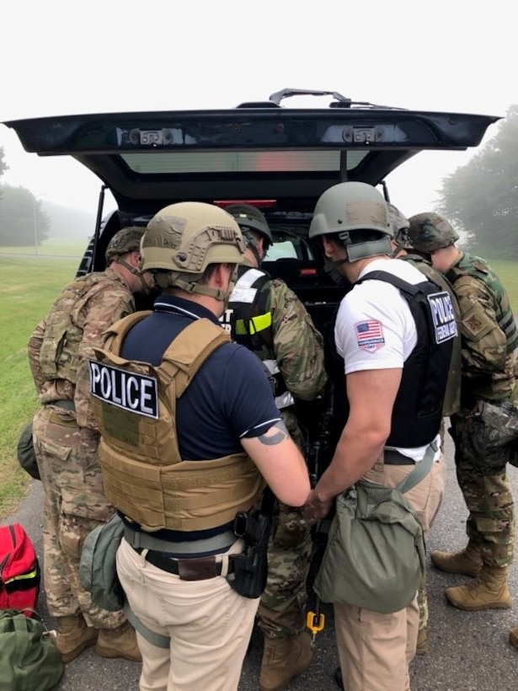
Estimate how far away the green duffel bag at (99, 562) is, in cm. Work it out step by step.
Endpoints: (115, 513), (117, 611)
Physical size ≈ 32.6 cm
Size in the image = sqrt((117 - 115)^2 + (611 - 513)^2) = 98 px
Focal length ≈ 510 px
Depth = focal length * physical size / size in the image = 510 * 32.6 / 98 = 169.7 cm
